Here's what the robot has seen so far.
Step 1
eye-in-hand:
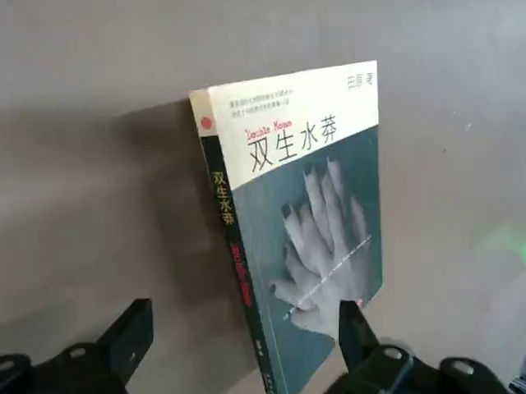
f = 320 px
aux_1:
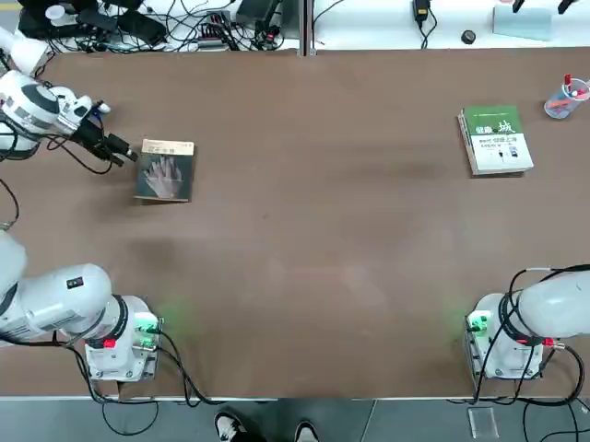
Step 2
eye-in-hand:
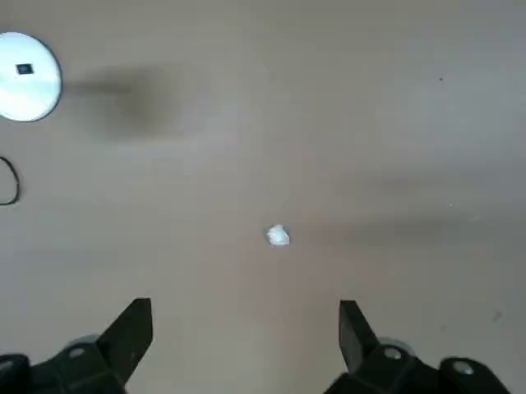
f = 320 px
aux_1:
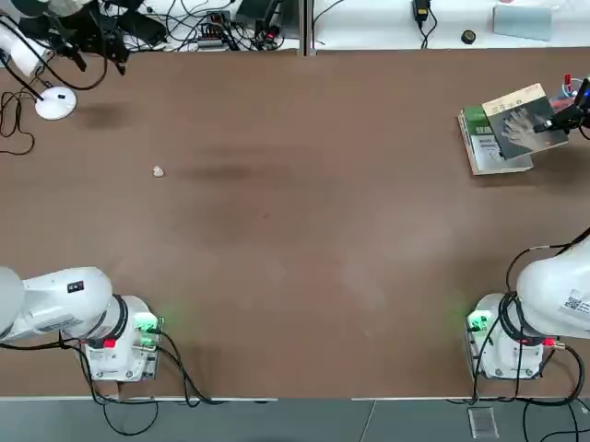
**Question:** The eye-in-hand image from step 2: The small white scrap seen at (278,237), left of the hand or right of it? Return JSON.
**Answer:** {"value": "right"}

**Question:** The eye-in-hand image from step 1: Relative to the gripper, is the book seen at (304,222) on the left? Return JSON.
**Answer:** {"value": false}

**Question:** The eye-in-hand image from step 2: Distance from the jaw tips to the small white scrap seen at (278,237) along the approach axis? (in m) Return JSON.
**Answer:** {"value_m": 0.362}

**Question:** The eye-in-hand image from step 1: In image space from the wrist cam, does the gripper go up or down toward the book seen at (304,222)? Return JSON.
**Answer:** {"value": "up"}

